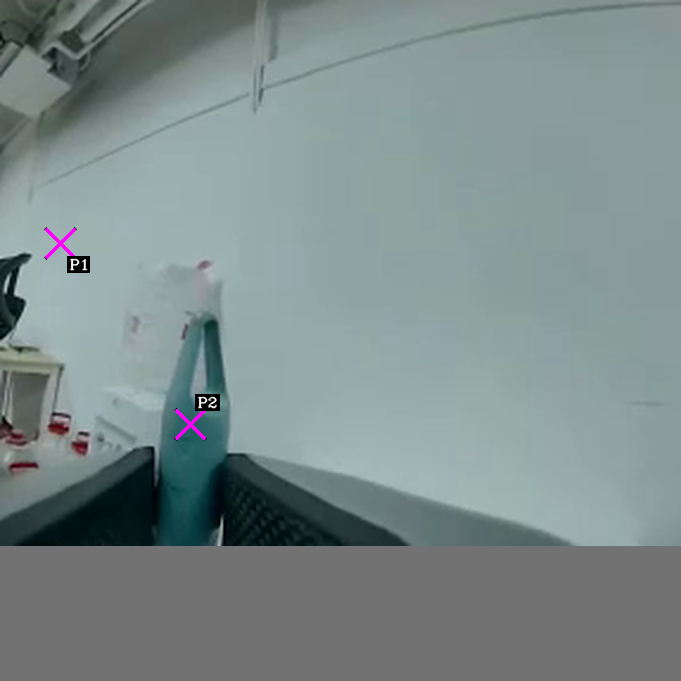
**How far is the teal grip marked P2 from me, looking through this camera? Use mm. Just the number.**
90

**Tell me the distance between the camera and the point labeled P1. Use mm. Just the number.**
1873

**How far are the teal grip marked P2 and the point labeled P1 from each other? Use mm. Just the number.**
2540

